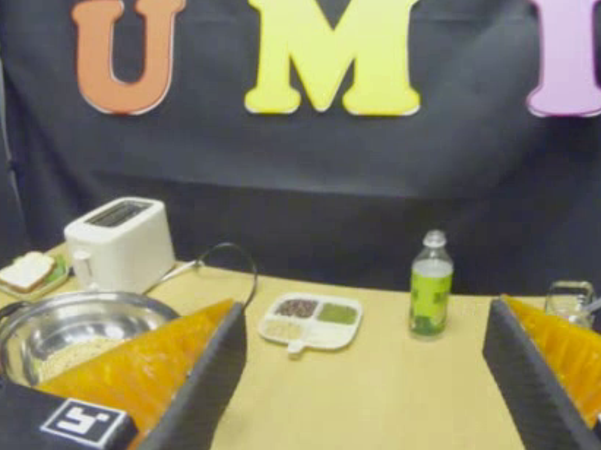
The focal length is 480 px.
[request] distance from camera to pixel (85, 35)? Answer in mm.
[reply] 904 mm from the camera.
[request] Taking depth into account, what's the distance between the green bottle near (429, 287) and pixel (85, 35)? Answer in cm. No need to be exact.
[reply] Roughly 92 cm.
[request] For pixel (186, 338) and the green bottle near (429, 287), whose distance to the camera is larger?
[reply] Farther: the green bottle near (429, 287)
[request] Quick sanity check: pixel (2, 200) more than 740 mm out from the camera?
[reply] yes
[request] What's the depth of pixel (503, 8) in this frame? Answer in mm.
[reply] About 736 mm from the camera.
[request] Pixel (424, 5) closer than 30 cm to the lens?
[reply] no
